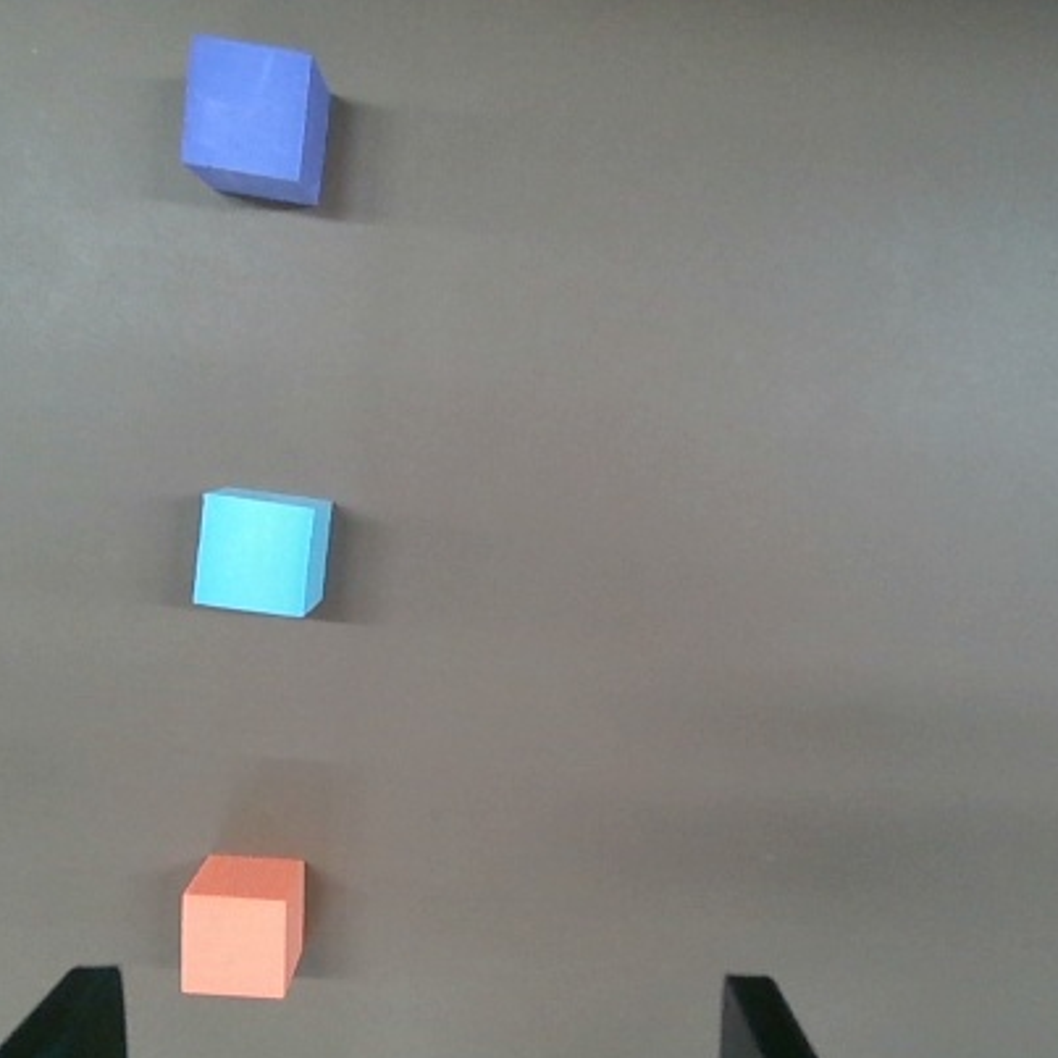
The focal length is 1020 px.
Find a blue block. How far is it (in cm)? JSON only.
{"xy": [263, 550], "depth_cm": 54.1}
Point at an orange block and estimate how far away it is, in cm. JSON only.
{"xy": [242, 928], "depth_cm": 58.9}
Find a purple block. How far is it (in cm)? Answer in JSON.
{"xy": [258, 116], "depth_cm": 50.0}
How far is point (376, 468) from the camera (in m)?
0.596
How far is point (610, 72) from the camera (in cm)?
55.5
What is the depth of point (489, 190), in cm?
56.6
